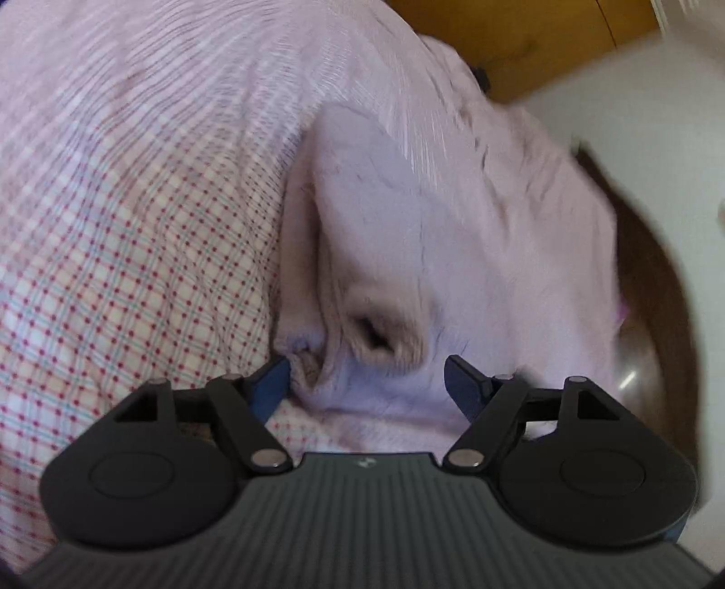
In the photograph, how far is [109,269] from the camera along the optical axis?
11.0 cm

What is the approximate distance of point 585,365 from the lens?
777mm

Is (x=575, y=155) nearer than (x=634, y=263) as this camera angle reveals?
No

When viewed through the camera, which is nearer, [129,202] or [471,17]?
[129,202]

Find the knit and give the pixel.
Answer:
(385, 236)

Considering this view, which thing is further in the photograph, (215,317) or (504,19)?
(504,19)

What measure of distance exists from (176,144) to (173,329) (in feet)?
0.34

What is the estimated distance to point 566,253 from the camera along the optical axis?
1.09 m

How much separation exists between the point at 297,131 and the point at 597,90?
3.07 meters

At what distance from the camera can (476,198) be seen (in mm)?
579

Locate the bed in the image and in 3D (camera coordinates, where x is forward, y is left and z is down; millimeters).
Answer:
[136, 254], at (121, 102, -13)

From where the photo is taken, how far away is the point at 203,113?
0.564 feet

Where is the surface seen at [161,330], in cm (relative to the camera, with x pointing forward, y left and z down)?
(12.2, 8.8, 1.9)

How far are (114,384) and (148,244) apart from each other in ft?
0.21

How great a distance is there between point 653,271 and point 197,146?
1.94 metres

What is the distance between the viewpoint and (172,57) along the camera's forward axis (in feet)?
0.53

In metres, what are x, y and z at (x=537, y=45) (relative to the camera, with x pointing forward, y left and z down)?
(2.129, -1.471, -2.091)

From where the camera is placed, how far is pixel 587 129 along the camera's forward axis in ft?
6.46

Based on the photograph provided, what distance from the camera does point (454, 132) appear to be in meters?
0.67
